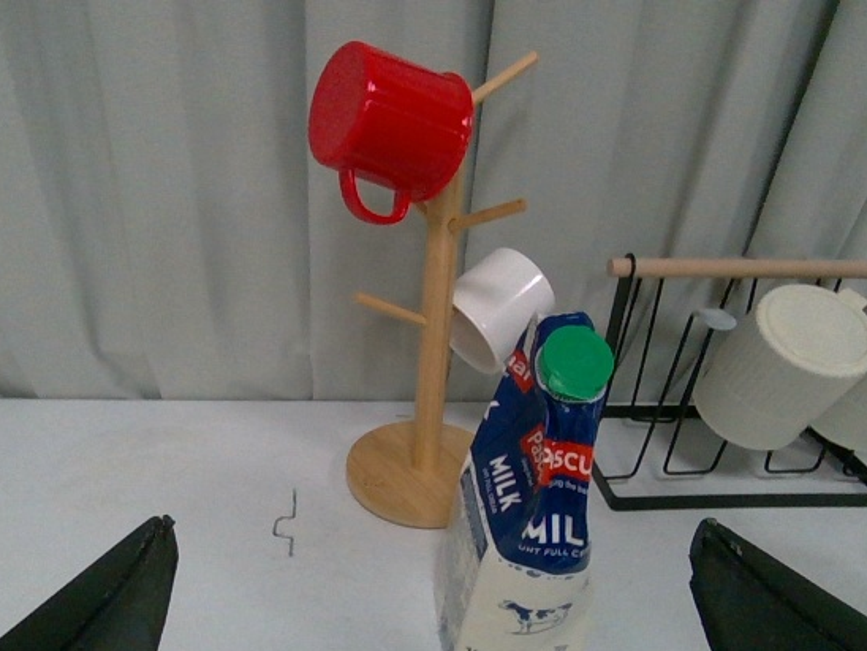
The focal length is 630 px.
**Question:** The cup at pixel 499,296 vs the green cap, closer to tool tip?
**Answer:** green cap

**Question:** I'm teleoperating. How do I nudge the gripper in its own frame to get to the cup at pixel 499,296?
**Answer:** right by 3.3 inches; down by 3.7 inches; forward by 13.1 inches

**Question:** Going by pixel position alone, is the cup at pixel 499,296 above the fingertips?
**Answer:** yes

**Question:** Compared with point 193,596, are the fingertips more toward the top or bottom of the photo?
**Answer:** top

